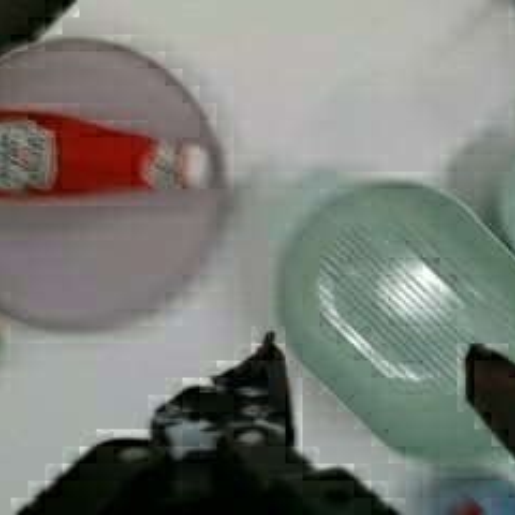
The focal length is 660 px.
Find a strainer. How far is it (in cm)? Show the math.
Location: (421, 322)
Edge pixels: (338, 398), (496, 240)
Size in pixels = √((496 - 338)² + (398 - 240)²) = 223 px
Physical size ≈ 17.8 cm
Depth = focal length · physical size / size in pixels = 660 · 17.8 / 223 = 52.7 cm
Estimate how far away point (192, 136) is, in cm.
56.0
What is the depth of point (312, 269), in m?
0.533
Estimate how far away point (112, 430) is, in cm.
56.3
